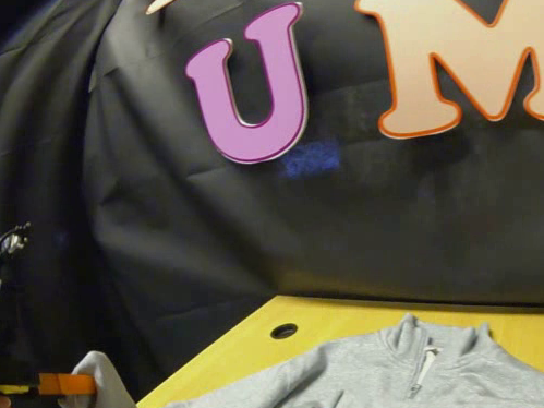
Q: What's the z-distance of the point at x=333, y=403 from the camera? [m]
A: about 0.38 m
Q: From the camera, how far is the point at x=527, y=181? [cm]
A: about 41 cm
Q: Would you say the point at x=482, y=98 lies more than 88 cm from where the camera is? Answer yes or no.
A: no
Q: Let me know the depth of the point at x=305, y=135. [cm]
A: about 61 cm
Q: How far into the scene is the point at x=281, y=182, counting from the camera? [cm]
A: about 67 cm
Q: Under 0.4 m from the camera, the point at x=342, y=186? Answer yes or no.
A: no
